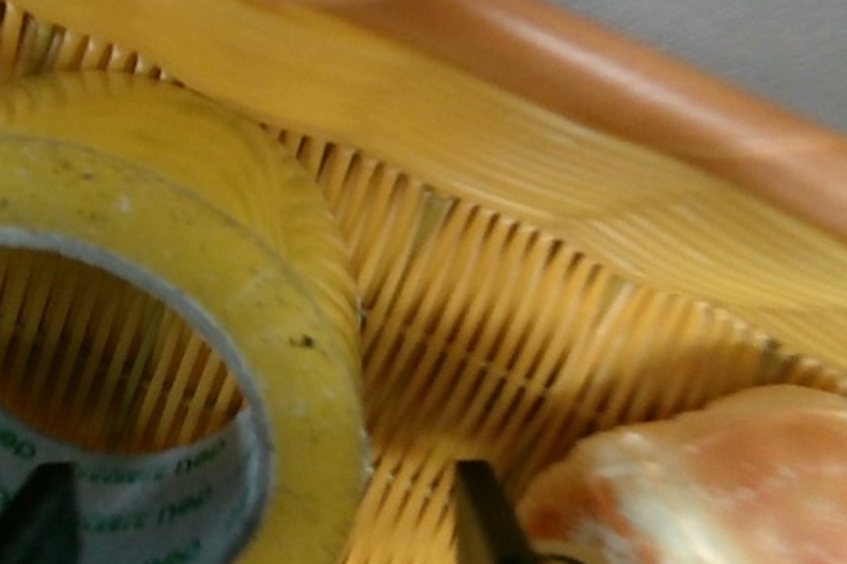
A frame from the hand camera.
<question>Suppose a robot must pull the basket at (601, 240), not push it, so it ends up further off-centre in the image. Which side of the basket at (601, 240) should the gripper hold, right or left?
(A) right
(B) left</question>
<answer>A</answer>
<question>Does the left side of the frame lie nearer to the basket at (601, 240) than the right side does?
(A) yes
(B) no</question>
<answer>B</answer>
